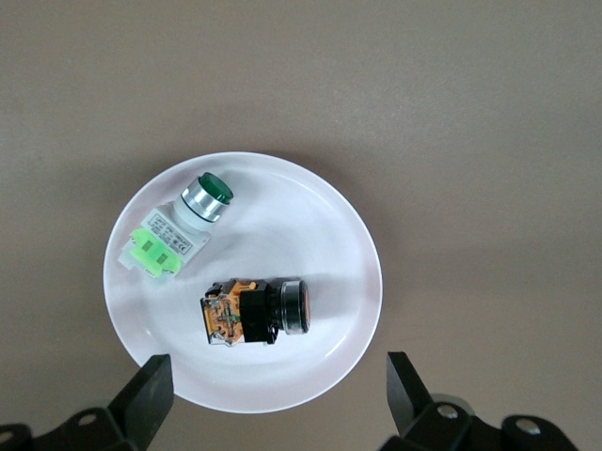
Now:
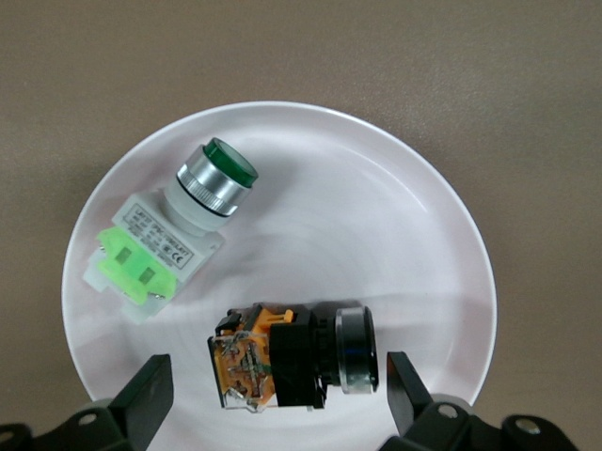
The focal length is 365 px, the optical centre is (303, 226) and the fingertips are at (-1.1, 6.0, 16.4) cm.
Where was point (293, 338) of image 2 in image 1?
[254, 299]
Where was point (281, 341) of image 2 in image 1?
[247, 301]
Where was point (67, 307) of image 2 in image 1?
[106, 279]
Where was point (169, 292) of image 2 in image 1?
[176, 269]
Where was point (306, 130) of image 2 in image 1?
[265, 167]
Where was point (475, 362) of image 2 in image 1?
[371, 318]
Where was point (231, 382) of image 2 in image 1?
[215, 327]
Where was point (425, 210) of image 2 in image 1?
[341, 220]
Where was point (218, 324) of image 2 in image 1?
[207, 291]
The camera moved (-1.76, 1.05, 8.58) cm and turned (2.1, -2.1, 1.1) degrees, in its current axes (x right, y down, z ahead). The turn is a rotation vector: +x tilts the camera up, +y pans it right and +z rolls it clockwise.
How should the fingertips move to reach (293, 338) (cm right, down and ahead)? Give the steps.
Same point in image 1: (254, 299)
Lens distortion: small
Without the rotation = (254, 299) rotated by (-2.1, 2.1, -1.1) degrees = (269, 313)
Shift in y = 313 − 338 = -25 px
Pixels from centre = 313 − 226 = 87 px
Depth = (focal length × move down − pixels from centre × move ahead) ÷ shift = (365 × 1.05 − 87 × 8.58) ÷ (-25) = (383.25 − 746.46) ÷ (-25) = -363.21 ÷ (-25) = 14.5 cm
Right of the camera = (x − centre x) × depth ÷ focal length = (293 − 303) × 14.5 ÷ 365 = -0.4 cm
Down from the camera = (y − centre y) × depth ÷ focal length = (338 − 226) × 14.5 ÷ 365 = 4.4 cm
Offset = (right, down, depth) − fingertips = (-0.4, 4.4, 14.5) − (-1.1, 6.0, 16.4) = (0.7, -1.6, -1.9) cm
Between the fingers? maybe
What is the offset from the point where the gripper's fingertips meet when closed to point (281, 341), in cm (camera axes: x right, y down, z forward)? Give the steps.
Same point in image 1: (247, 301)
Lens distortion: small
Without the rotation = (247, 301) rotated by (-2.1, 2.1, -1.1) degrees = (262, 316)
Shift in y = 316 − 341 = -25 px
Pixels from centre = 316 − 226 = 90 px
Depth = (focal length × move down − pixels from centre × move ahead) ÷ shift = (365 × 1.05 − 90 × 8.58) ÷ (-25) = (383.25 − 772.2) ÷ (-25) = -388.95 ÷ (-25) = 15.6 cm
Right of the camera = (x − centre x) × depth ÷ focal length = (281 − 303) × 15.6 ÷ 365 = -0.9 cm
Down from the camera = (y − centre y) × depth ÷ focal length = (341 − 226) × 15.6 ÷ 365 = 4.9 cm
Offset = (right, down, depth) − fingertips = (-0.9, 4.9, 15.6) − (-1.1, 6.0, 16.4) = (0.2, -1.1, -0.8) cm
Between the fingers? maybe
